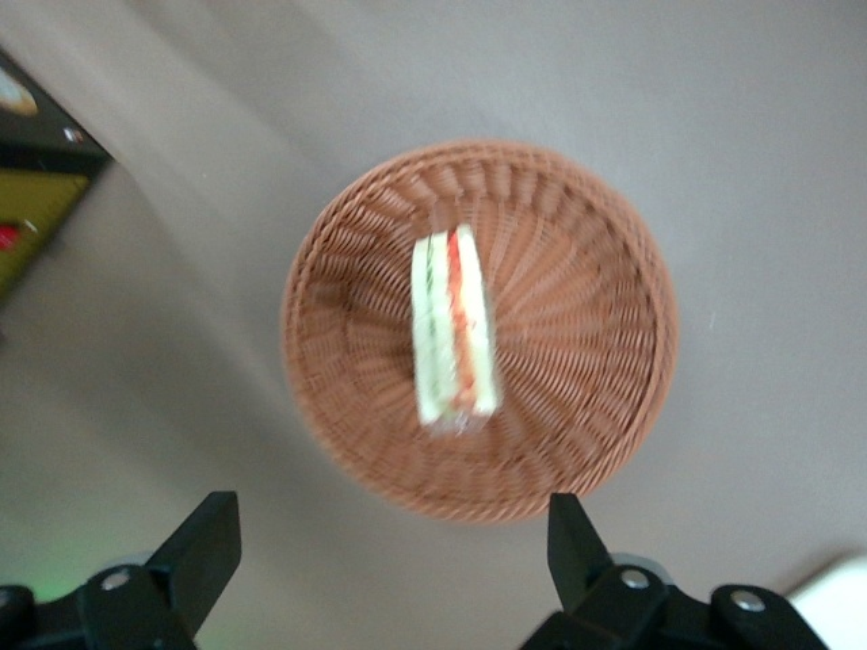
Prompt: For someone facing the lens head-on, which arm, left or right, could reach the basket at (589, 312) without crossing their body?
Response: Left.

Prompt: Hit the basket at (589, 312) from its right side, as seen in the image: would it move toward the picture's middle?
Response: Yes.

